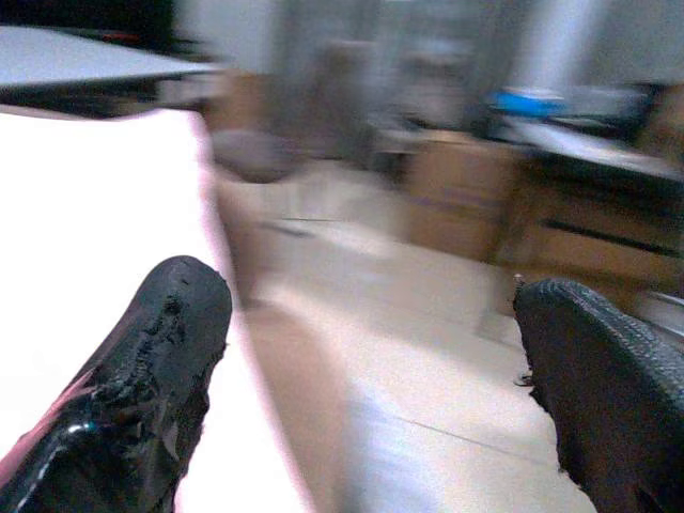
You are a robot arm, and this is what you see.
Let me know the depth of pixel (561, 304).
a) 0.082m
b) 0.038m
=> a) 0.082m
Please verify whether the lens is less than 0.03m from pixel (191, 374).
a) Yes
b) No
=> b) No
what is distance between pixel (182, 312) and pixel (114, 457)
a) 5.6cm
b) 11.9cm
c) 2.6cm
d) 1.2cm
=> c) 2.6cm
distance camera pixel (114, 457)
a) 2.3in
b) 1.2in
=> a) 2.3in
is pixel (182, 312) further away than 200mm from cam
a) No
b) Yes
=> a) No
